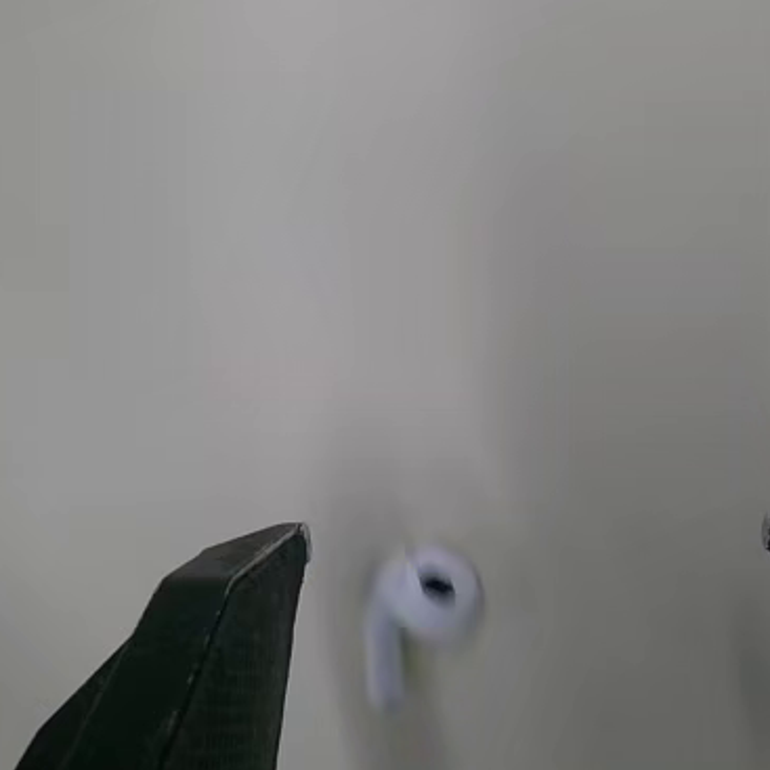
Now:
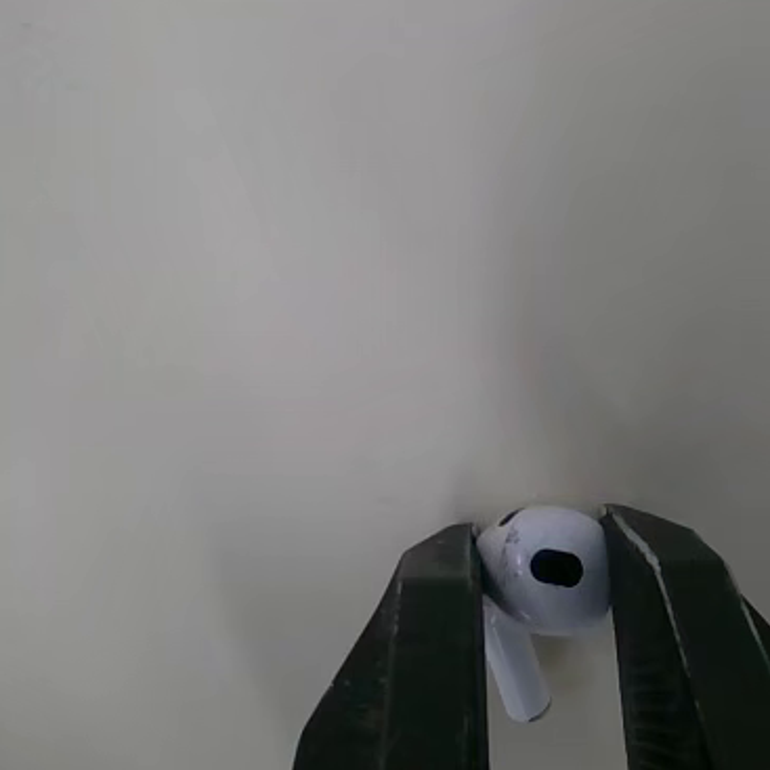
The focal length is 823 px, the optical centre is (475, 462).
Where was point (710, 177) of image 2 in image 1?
[572, 329]
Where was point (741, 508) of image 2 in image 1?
[586, 556]
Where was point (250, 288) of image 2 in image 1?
[258, 369]
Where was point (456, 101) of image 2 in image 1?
[412, 264]
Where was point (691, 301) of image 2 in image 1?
[557, 408]
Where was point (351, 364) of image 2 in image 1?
[322, 428]
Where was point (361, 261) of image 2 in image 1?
[338, 359]
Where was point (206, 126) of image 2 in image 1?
[244, 260]
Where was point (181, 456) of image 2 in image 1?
[188, 483]
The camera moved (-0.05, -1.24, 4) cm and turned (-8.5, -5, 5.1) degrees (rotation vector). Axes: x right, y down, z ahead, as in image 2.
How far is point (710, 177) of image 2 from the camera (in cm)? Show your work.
Same point in image 1: (572, 329)
Lens distortion: small
With the camera's turn undone = (572, 329) rotated by (8.5, 5, -5.1) degrees = (632, 185)
Parallax in x = 632 − 710 = -78 px
Pixels from centre = 632 − 475 = 157 px
Depth = (focal length × move right − pixels from centre × move ahead) ÷ parallax = (823 × (-0.05) − 157 × 4) ÷ (-78) = (-41.15 − 628) ÷ (-78) = -669.15 ÷ (-78) = 8.6 cm
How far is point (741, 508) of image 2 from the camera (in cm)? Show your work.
Same point in image 1: (586, 556)
Lens distortion: small
With the camera's turn undone = (586, 556) rotated by (8.5, 5, -5.1) degrees = (662, 421)
Parallax in y = 421 − 508 = -87 px
Pixels from centre = 421 − 462 = -41 px
Depth = (focal length × move down − pixels from centre × move ahead) ÷ parallax = (823 × (-1.24) − (-41) × 4) ÷ (-87) = (-1020.52 − (-164)) ÷ (-87) = -856.52 ÷ (-87) = 9.8 cm
